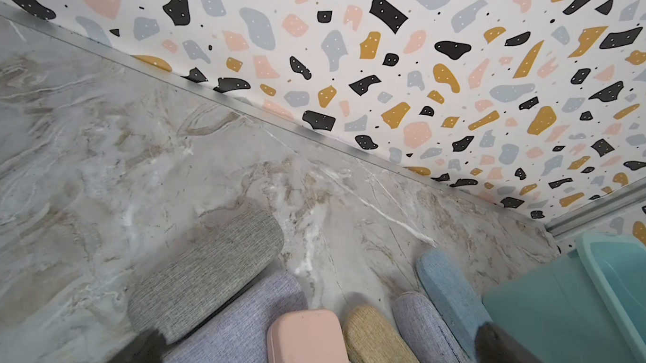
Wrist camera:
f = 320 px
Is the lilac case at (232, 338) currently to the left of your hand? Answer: yes
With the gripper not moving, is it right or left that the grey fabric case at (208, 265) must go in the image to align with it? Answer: right
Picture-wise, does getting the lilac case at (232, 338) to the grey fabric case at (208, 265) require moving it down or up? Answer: up
